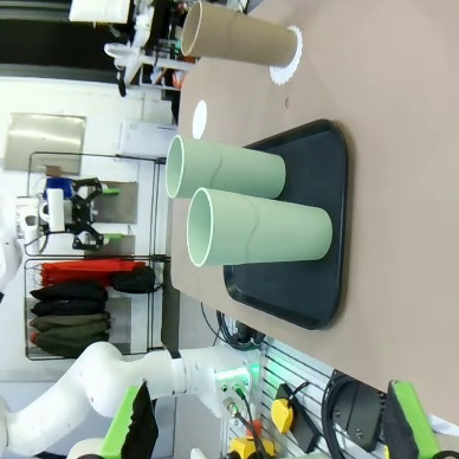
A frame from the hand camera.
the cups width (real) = 0.075 metres.
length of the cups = 0.174 metres.
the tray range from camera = 0.507 metres.
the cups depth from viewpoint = 0.457 metres.
